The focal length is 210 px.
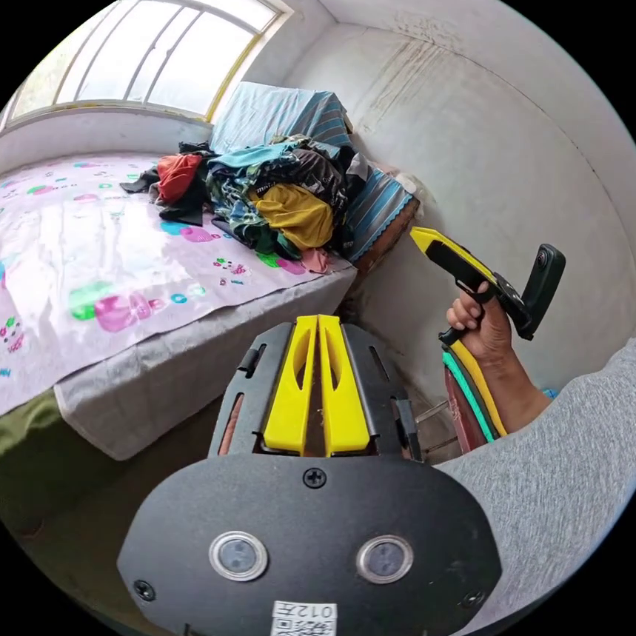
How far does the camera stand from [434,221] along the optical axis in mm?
1570

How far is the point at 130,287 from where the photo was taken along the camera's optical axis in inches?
14.98

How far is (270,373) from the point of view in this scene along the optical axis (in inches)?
3.28

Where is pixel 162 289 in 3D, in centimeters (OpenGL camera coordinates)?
(-39.7, 7.5, -44.0)

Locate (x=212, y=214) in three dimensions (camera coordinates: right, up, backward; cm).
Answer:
(-52.4, 52.3, -89.2)

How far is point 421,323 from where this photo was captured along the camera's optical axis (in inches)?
75.61

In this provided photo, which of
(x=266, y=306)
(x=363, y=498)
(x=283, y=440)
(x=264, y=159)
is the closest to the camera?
(x=363, y=498)

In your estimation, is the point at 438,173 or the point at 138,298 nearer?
the point at 138,298

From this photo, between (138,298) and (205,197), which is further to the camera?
(205,197)

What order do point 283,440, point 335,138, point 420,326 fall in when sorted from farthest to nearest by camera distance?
point 420,326 → point 335,138 → point 283,440

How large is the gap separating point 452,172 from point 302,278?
1.723 metres

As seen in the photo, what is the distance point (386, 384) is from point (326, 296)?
3.202 ft

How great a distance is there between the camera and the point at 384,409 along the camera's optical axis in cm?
7.2

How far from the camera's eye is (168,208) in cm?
68.7

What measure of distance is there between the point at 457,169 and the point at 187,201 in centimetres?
204.6

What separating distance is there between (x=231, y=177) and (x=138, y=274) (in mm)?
733

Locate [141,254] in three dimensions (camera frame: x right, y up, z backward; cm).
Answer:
(-53.1, 19.6, -47.5)

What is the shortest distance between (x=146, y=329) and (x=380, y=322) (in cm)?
208.0

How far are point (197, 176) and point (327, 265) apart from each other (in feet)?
2.810

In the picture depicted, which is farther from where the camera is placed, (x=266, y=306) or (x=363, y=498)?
(x=266, y=306)

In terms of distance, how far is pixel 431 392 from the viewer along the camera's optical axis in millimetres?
2090

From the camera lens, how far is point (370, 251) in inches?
52.78

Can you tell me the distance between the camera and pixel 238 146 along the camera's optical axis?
52.64 inches
